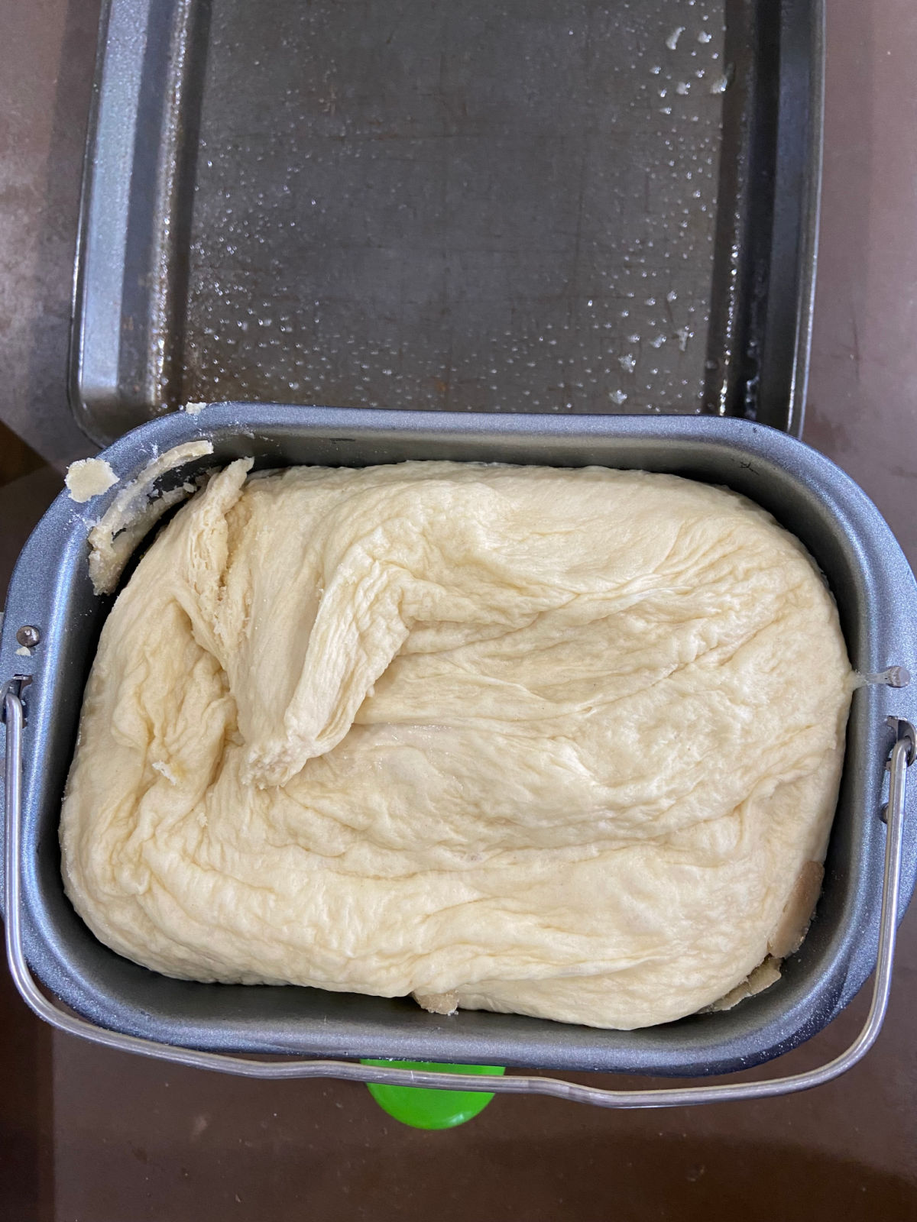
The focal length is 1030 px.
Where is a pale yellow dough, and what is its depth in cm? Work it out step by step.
Location: (458, 742)
Edge pixels: (73, 761), (844, 724)
Span in pixels = sqrt((844 - 73)^2 + (761 - 724)^2) = 772 px
Actual span: about 17.5 cm
Depth = focal length * actual span / span in pixels = 1030 * 17.5 / 772 = 23.3 cm
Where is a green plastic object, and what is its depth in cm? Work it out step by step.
Location: (431, 1100)
Edge pixels: (370, 1093), (492, 1097)
Span in pixels = sqrt((492 - 370)^2 + (1097 - 1093)^2) = 122 px
Actual span: about 3.7 cm
Depth = focal length * actual span / span in pixels = 1030 * 3.7 / 122 = 31.2 cm
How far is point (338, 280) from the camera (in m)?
0.28
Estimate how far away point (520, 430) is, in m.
0.24
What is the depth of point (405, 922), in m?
0.23
